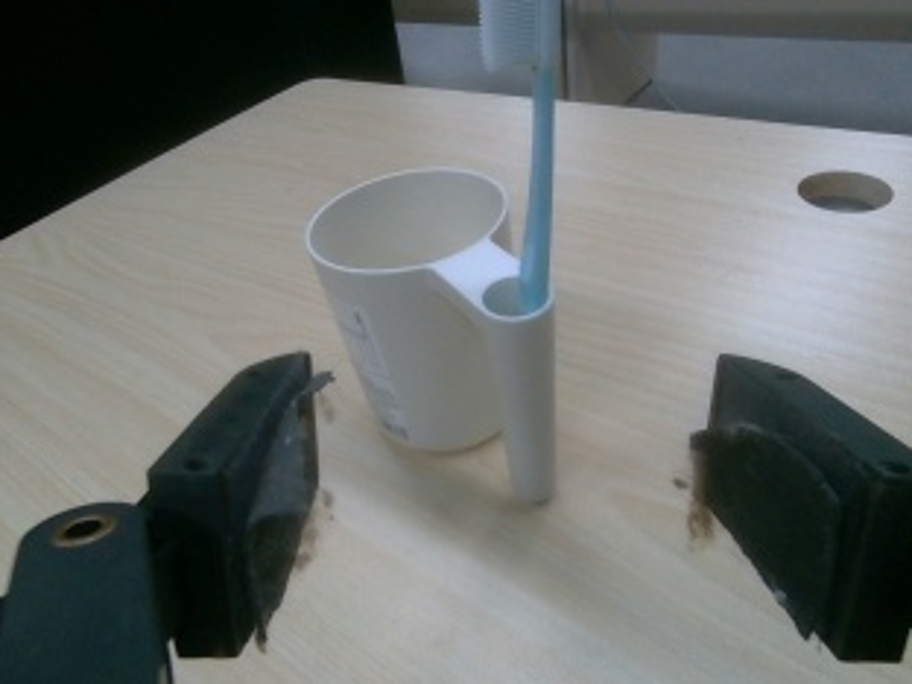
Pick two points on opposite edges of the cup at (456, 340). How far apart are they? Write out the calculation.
Physical size ≈ 14.0 cm
Endpoints: (390, 175), (520, 501)
Size in pixels = √((520 - 390)² + (501 - 175)²) = 351 px
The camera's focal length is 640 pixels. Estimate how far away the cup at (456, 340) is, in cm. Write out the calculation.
Distance from the camera = focal length × physical size / size in pixels = 640 × 14.0 / 351 = 25.5 cm
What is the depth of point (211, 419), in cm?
7.7
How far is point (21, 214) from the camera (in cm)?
75.9
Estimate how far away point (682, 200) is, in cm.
38.7
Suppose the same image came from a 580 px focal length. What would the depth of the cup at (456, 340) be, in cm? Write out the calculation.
Distance from the camera = focal length × physical size / size in pixels = 580 × 14.0 / 351 = 23.1 cm
